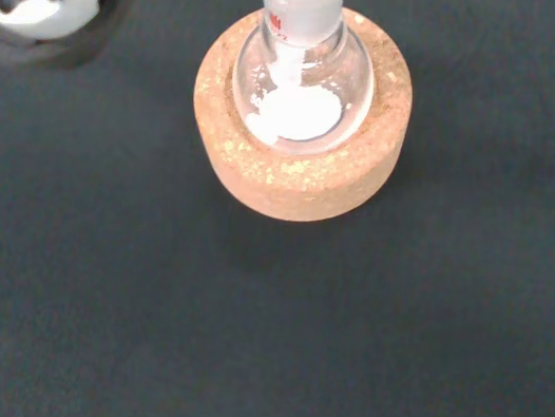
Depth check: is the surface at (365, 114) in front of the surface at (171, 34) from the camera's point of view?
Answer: yes
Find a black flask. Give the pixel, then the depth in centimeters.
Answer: no black flask visible
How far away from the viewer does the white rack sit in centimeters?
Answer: no white rack in view
